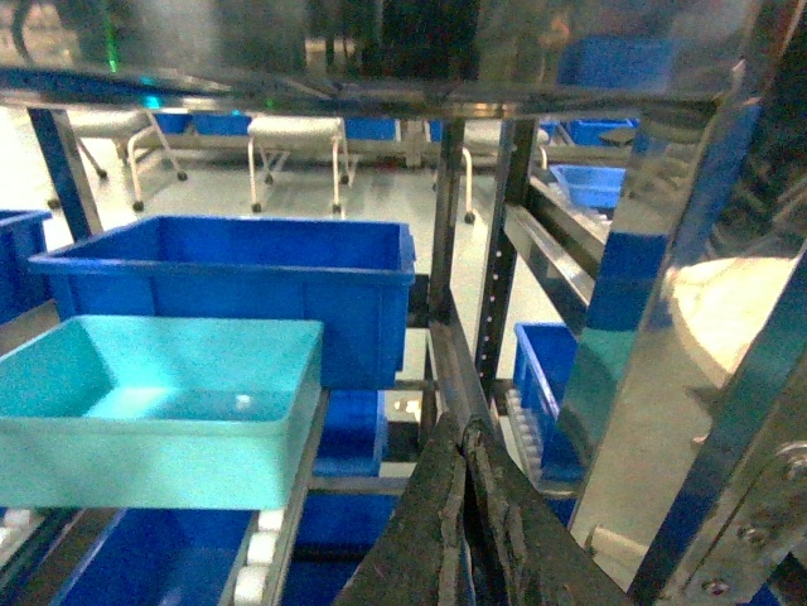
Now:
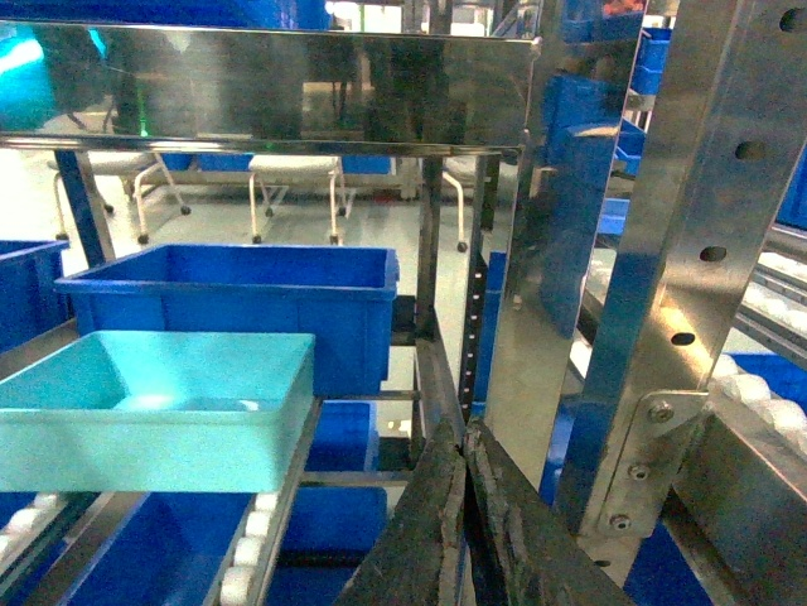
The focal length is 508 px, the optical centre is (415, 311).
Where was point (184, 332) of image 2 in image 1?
[177, 318]
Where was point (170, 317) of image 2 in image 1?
[161, 300]
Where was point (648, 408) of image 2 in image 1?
[785, 463]
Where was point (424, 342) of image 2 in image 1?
[438, 326]
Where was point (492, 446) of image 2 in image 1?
on the gripper
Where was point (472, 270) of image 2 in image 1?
[492, 248]
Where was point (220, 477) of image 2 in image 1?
[217, 493]
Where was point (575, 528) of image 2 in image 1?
[656, 589]
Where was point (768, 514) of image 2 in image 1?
out of view
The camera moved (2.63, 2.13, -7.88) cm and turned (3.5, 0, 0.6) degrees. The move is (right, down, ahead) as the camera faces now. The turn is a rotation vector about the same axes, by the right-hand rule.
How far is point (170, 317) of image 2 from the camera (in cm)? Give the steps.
In image 1: (161, 300)
Lens distortion: small
Corrected for the turn = (161, 300) rotated by (-3.5, 0, -0.6) degrees = (161, 334)
Shift in y = 334 - 317 = 17 px
Pixels from centre = 334 - 311 = 23 px
Depth = (focal length × move down - pixels from centre × move ahead) / shift = (508 × 2.13 - 23 × (-7.88)) / 17 = (1082.04 - (-181.24)) / 17 = 1263.28 / 17 = 74.3 cm
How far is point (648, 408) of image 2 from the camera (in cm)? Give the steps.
In image 1: (785, 463)
Lens distortion: small
Corrected for the turn = (785, 463) rotated by (-3.5, 0, -0.6) degrees = (794, 493)
Shift in x = 794 - 648 = 146 px
Pixels from centre = 794 - 415 = 379 px
Depth = (focal length × move right - pixels from centre × move ahead) / shift = (508 × 2.63 - 379 × (-7.88)) / 146 = (1336.04 - (-2986.52)) / 146 = 4322.56 / 146 = 29.6 cm
